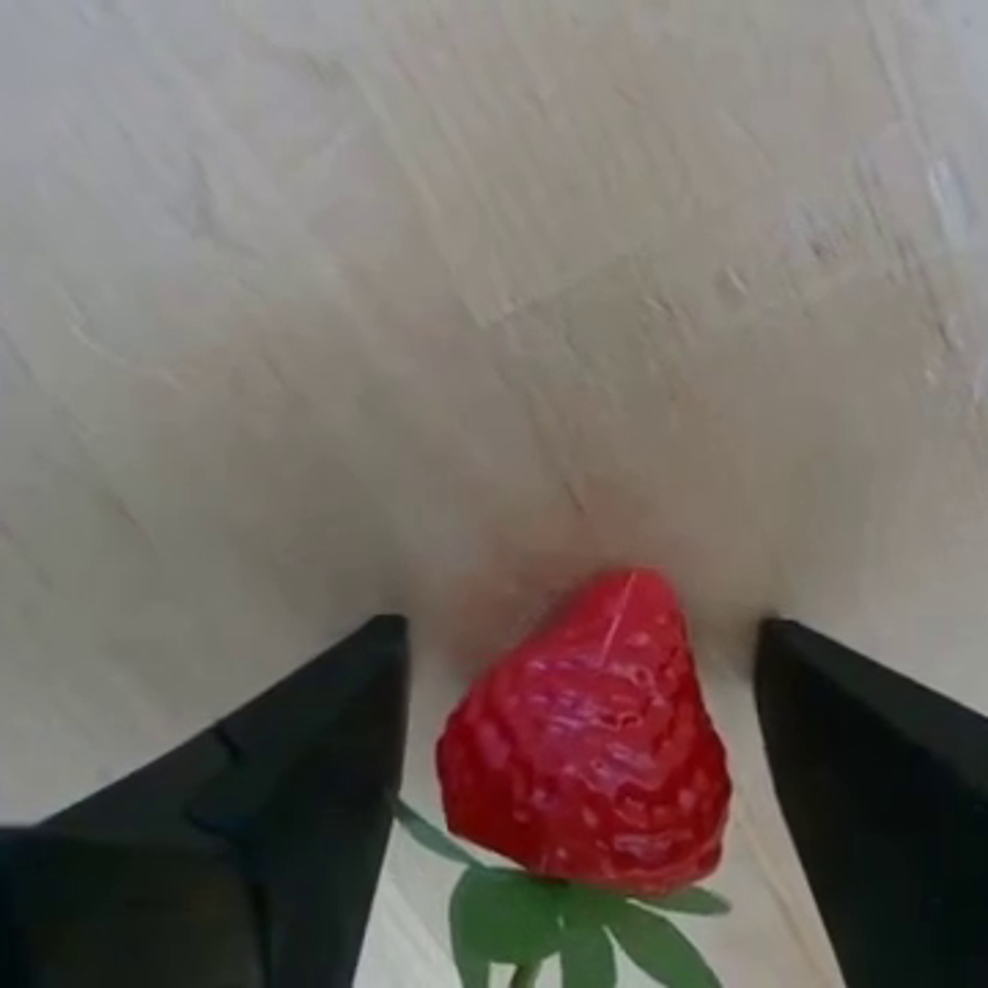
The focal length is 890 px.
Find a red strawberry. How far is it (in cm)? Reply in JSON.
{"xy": [580, 750], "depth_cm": 8.6}
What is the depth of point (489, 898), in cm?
11.3
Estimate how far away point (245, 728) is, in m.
0.074
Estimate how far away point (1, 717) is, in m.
0.106
